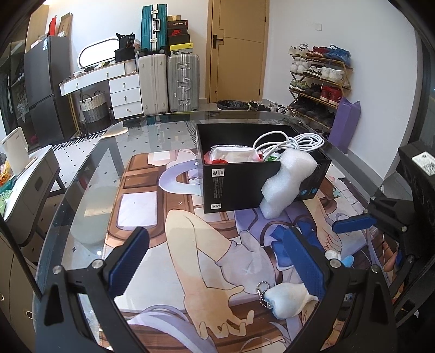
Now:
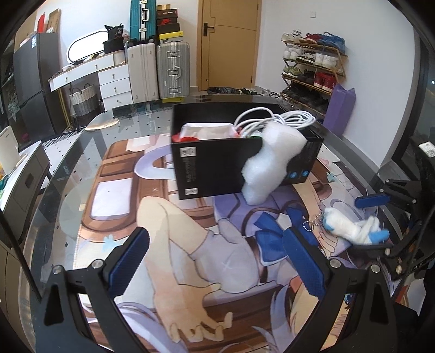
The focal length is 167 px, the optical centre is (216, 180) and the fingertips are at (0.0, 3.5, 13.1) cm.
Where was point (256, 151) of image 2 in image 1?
[274, 173]
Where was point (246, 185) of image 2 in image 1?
[265, 202]
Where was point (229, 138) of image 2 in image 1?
[253, 162]
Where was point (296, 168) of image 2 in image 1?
[306, 186]
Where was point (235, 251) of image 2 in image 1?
[254, 258]
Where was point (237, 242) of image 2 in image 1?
[257, 250]
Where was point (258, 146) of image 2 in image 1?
[277, 169]
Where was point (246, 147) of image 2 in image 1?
[266, 169]
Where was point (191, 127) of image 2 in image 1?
[220, 151]
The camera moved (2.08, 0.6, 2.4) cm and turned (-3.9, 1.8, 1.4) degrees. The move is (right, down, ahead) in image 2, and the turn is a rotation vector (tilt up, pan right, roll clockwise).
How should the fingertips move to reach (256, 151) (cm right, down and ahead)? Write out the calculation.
Same point in image 1: (274, 173)
Lens distortion: too large to triangulate
Depth by eye ~ 16.2 cm
Right of the camera = (x - centre x) * depth / focal length = (256 - 216) * 16.2 / 167 = 3.9 cm
Down from the camera = (y - centre y) * depth / focal length = (151 - 180) * 16.2 / 167 = -2.8 cm
Offset = (right, down, depth) - fingertips = (3.9, -2.8, 16.2) - (0.0, 3.5, 13.1) = (3.9, -6.3, 3.1) cm
Between the fingers? no
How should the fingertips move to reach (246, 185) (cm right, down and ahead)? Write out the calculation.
Same point in image 1: (265, 202)
Lens distortion: too large to triangulate
Depth by eye ~ 17.7 cm
Right of the camera = (x - centre x) * depth / focal length = (246 - 216) * 17.7 / 167 = 3.2 cm
Down from the camera = (y - centre y) * depth / focal length = (185 - 180) * 17.7 / 167 = 0.5 cm
Offset = (right, down, depth) - fingertips = (3.2, 0.5, 17.7) - (0.0, 3.5, 13.1) = (3.2, -3.0, 4.6) cm
Between the fingers? no
